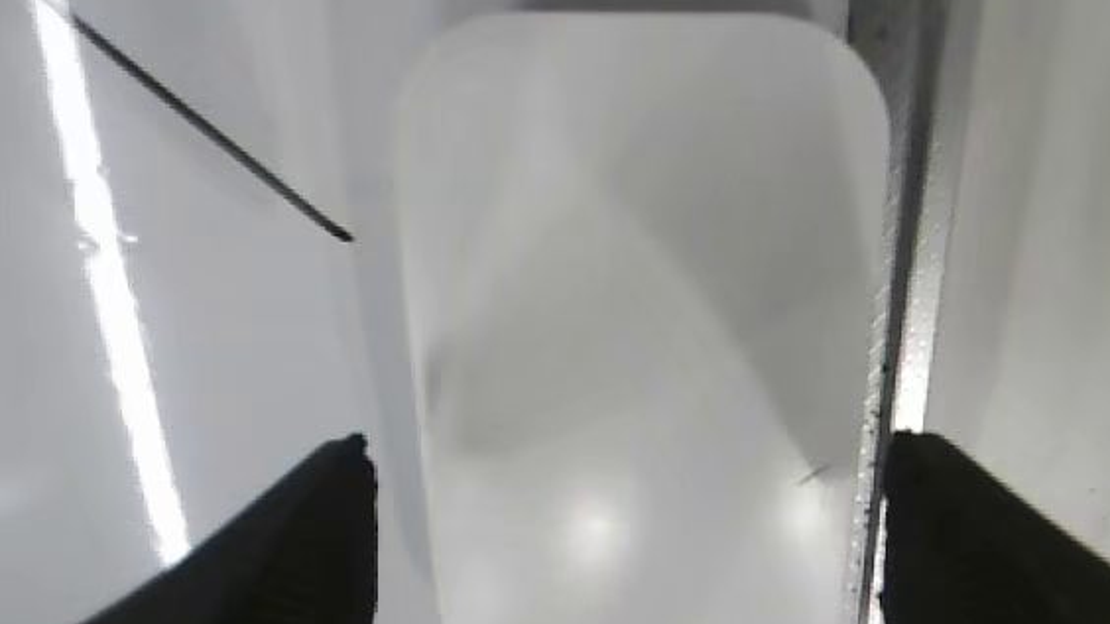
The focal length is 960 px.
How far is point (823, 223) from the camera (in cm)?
12.6
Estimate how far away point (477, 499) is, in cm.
14.9
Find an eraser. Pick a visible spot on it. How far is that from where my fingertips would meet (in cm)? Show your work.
Where the fingertips would meet: pixel (625, 497), depth ≈ 12.1 cm
Eraser: pixel (642, 392), depth ≈ 13.9 cm
Ahead = object depth - fingertip depth = 13.9 - 12.1 = 1.8 cm
Right of the fingertips ≈ 0.2 cm
Down from the fingertips ≈ -1.1 cm
Straight-line distance = √(ahead² + right² + down²) = √(1.8² + 0.2² + (-1.1)²) = 2.1 cm
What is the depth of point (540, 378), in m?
0.139
